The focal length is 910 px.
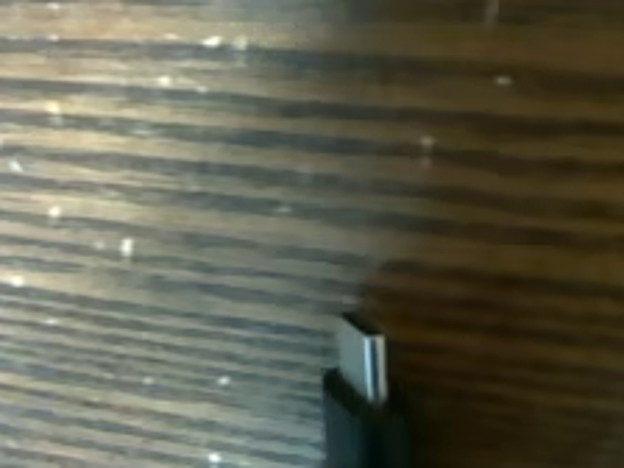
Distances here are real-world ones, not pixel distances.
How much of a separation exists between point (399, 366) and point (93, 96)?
4.4 cm

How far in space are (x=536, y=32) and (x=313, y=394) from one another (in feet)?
0.150

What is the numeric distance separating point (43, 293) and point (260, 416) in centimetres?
2.9

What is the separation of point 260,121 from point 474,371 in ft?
0.112

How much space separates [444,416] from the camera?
9.6 centimetres

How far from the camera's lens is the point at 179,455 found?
109 mm

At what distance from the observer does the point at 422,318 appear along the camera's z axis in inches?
3.68

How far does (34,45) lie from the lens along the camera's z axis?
0.100m

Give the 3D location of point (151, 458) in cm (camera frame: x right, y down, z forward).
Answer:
(-1.9, 2.7, 11.1)

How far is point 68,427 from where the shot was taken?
0.375 feet

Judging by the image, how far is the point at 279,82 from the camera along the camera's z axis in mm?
91

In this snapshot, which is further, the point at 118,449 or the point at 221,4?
the point at 118,449

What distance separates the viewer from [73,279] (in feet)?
0.352

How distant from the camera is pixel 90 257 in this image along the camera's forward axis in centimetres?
10.6

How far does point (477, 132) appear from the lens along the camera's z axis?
0.086 meters

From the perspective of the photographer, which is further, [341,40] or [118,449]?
[118,449]

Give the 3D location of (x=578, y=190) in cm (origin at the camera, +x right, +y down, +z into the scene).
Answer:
(2.5, -0.4, 8.4)

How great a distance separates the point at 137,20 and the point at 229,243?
0.025 m

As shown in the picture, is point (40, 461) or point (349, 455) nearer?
point (349, 455)

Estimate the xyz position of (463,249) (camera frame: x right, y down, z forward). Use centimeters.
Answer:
(1.5, 0.2, 9.0)
